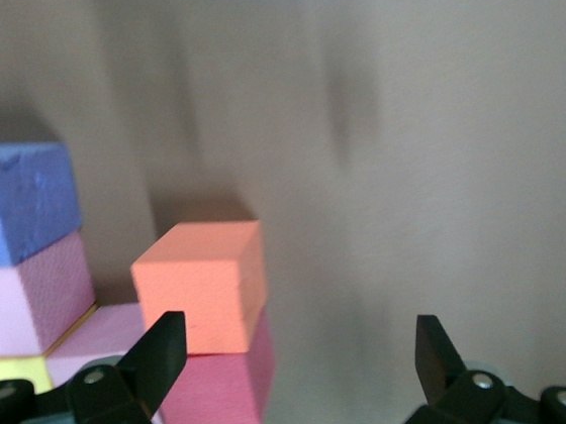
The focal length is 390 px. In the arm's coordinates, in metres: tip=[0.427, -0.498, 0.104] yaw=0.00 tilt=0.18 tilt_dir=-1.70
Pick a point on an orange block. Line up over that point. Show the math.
Orange block: at (198, 284)
Where the gripper would land: (315, 234)
Error right in the image ≈ -0.061 m
Error up in the image ≈ -0.005 m
Image right, in the arm's axes = (cos(yaw), sin(yaw)) = (cos(0.00), sin(0.00)) = (1.000, 0.000)
Image up, in the arm's axes = (-sin(yaw), cos(yaw)) = (0.000, 1.000)
Move = error right × image right + error up × image up = -0.061 × (1.000, 0.000) + (-0.005) × (0.000, 1.000) = (-0.061, -0.005) m
Goal = tip + move = (0.427, -0.498) + (-0.061, -0.005) = (0.366, -0.503) m
Length of the move = √((-0.061)² + (-0.005)²) = 0.061 m
Lined up before moving (within 0.02 m)? 0.061 ≥ 0.02, so no
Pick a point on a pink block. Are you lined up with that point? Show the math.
Pink block: at (40, 294)
Where the gripper would land: (315, 234)
Error right in the image ≈ -0.165 m
Error up in the image ≈ -0.019 m
Image right, in the arm's axes = (cos(yaw), sin(yaw)) = (cos(0.00), sin(0.00)) = (1.000, 0.000)
Image up, in the arm's axes = (-sin(yaw), cos(yaw)) = (0.000, 1.000)
Move = error right × image right + error up × image up = -0.165 × (1.000, 0.000) + (-0.019) × (0.000, 1.000) = (-0.165, -0.019) m
Goal = tip + move = (0.427, -0.498) + (-0.165, -0.019) = (0.262, -0.517) m
Length of the move = √((-0.165)² + (-0.019)²) = 0.166 m
Lined up (within 0.02 m)? 0.166 ≥ 0.02, so no
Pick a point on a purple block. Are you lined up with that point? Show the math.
Purple block: at (35, 198)
Where the gripper would land: (315, 234)
Error right in the image ≈ -0.165 m
Error up in the image ≈ 0.038 m
Image right, in the arm's axes = (cos(yaw), sin(yaw)) = (cos(0.00), sin(0.00)) = (1.000, 0.000)
Image up, in the arm's axes = (-sin(yaw), cos(yaw)) = (0.000, 1.000)
Move = error right × image right + error up × image up = -0.165 × (1.000, 0.000) + 0.038 × (0.000, 1.000) = (-0.165, 0.038) m
Goal = tip + move = (0.427, -0.498) + (-0.165, 0.038) = (0.262, -0.460) m
Length of the move = √((-0.165)² + 0.038²) = 0.169 m
Lined up (within 0.02 m)? 0.169 ≥ 0.02, so no
